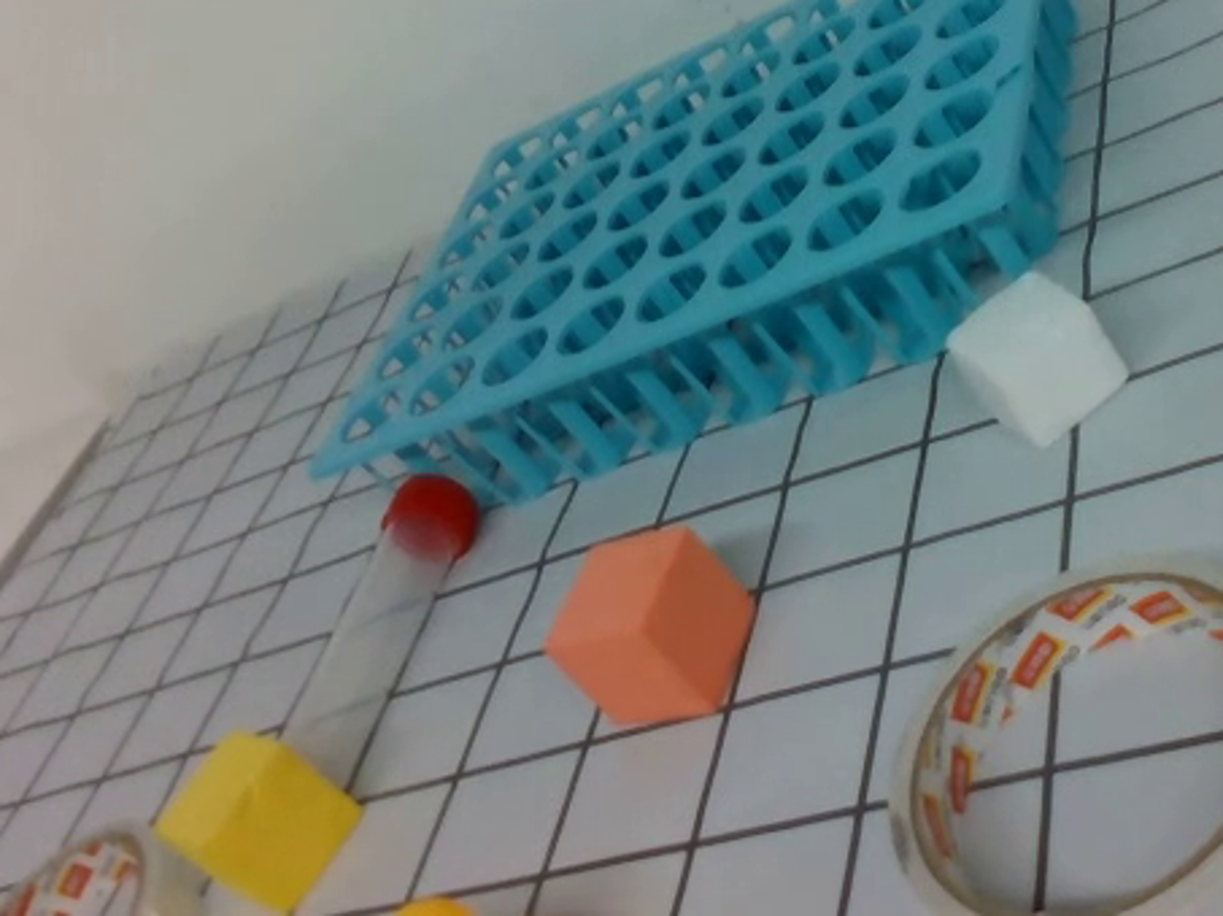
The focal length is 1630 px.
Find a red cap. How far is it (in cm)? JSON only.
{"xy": [433, 517], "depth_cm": 53.6}
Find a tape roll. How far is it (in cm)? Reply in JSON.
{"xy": [1110, 606], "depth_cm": 35.9}
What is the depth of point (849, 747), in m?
0.384
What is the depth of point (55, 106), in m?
0.810
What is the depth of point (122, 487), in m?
0.770
